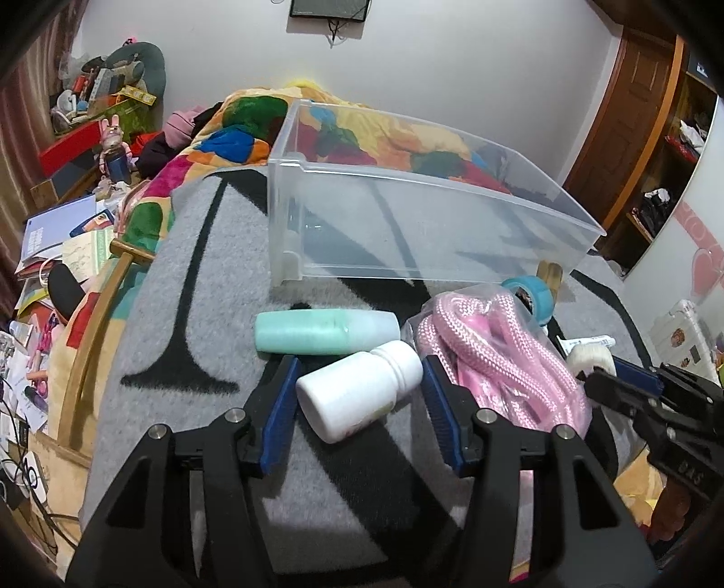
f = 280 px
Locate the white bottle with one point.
<357, 393>

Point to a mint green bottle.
<316, 332>

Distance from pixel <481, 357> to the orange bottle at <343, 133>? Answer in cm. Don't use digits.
Orange bottle not visible.

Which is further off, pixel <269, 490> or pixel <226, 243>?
Pixel <226, 243>.

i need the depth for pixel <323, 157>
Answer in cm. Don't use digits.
Twenty-five centimetres.

